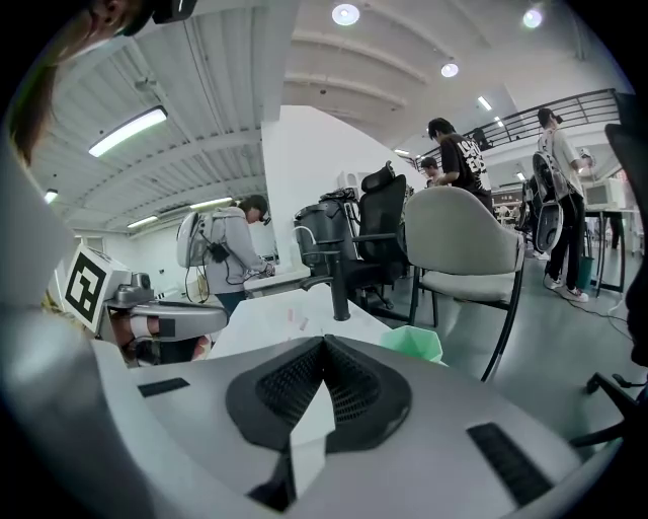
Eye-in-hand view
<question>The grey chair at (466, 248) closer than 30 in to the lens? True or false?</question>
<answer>True.</answer>
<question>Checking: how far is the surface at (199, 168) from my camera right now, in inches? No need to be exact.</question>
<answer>95 in.</answer>
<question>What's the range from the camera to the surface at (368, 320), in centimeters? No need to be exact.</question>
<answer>35 cm.</answer>
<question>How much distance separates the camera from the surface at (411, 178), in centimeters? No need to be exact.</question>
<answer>370 cm.</answer>
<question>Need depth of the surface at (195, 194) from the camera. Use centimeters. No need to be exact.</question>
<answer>312 cm.</answer>
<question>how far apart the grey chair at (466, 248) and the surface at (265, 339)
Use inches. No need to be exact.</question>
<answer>25 in.</answer>
